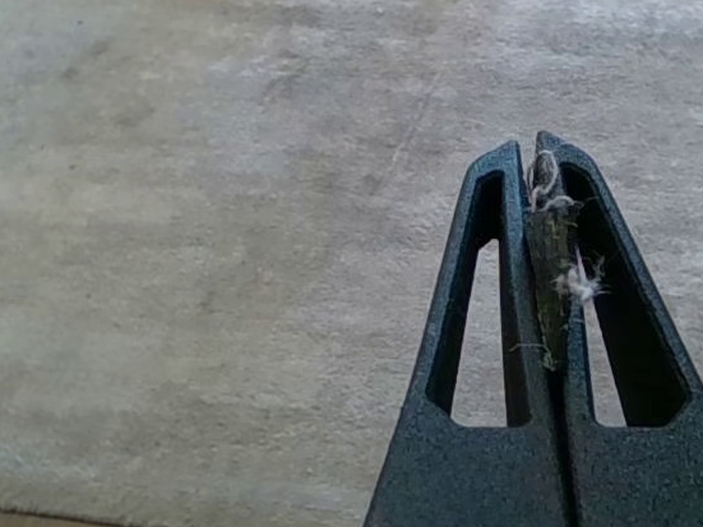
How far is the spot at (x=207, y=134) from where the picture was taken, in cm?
Approximately 99.3 centimetres
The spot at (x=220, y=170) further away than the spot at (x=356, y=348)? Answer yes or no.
Yes
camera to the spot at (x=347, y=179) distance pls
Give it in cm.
Approximately 93.7 centimetres
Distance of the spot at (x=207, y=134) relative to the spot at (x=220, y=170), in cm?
Approximately 5.8 centimetres
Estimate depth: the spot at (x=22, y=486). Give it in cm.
Approximately 79.1 centimetres
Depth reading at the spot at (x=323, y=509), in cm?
Approximately 74.2 centimetres
